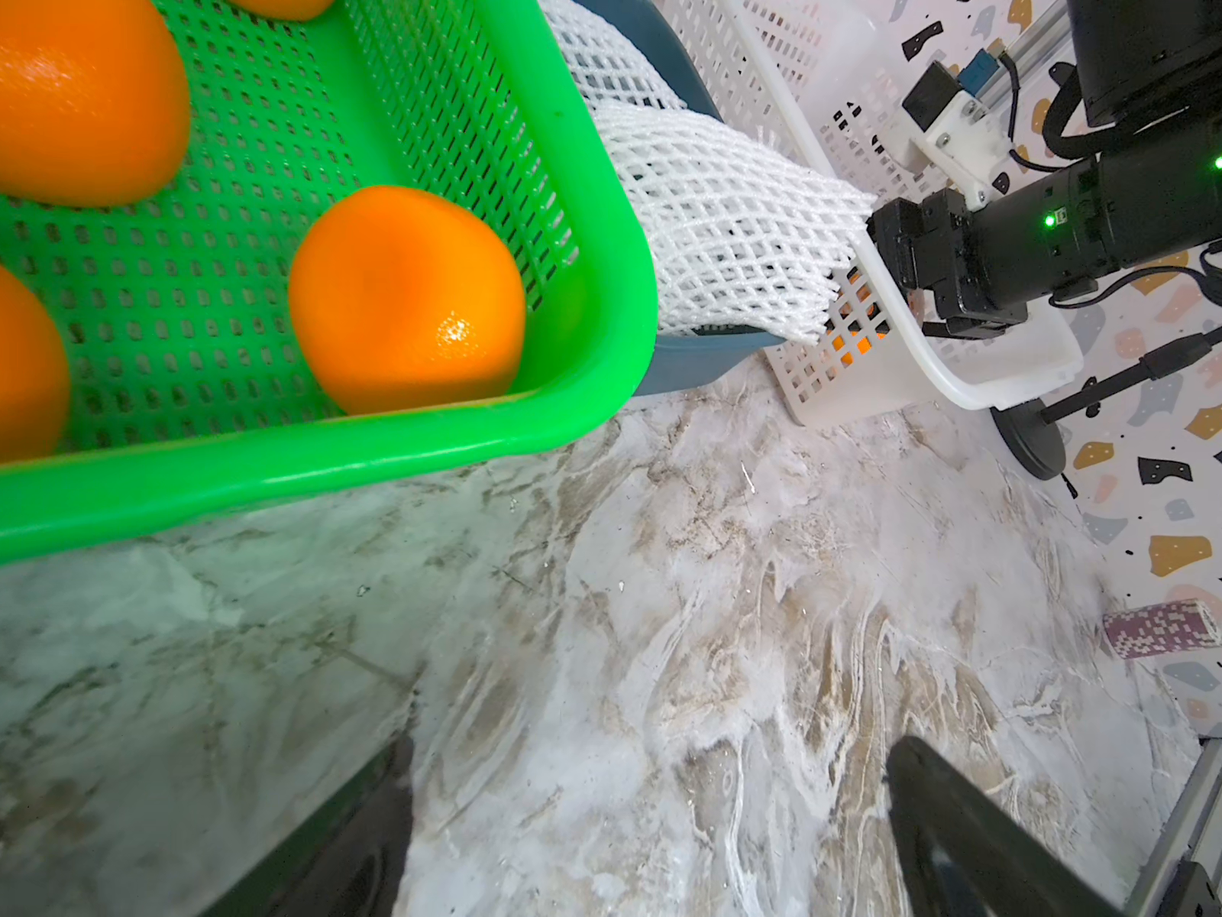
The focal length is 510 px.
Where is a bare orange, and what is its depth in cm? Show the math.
Position in the image: (405, 278)
Edge pixels: (290, 311), (521, 280)
Apparent size = sqrt((521 - 290)^2 + (311 - 280)^2) = 233 px
Real size ≈ 7.0 cm
Depth = focal length * real size / apparent size = 510 * 7.0 / 233 = 15.3 cm
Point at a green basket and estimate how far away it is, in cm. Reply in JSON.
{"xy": [425, 93], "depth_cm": 21.3}
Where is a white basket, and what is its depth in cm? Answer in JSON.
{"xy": [878, 367], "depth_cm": 26.7}
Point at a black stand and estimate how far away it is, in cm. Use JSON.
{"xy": [1026, 425], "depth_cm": 52.0}
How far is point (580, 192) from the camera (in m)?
0.16
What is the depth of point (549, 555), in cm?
21.5
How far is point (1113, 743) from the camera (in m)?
0.41
